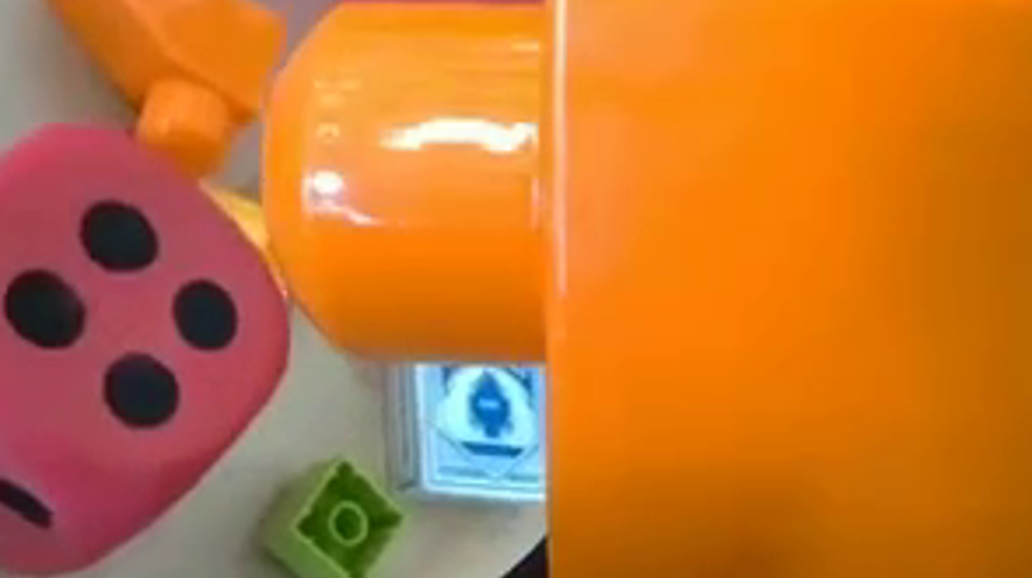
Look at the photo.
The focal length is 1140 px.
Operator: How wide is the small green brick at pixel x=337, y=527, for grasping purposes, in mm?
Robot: 36 mm.
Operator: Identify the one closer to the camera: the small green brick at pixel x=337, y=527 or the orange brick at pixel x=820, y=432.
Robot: The orange brick.
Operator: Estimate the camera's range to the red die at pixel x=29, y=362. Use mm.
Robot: 235 mm.
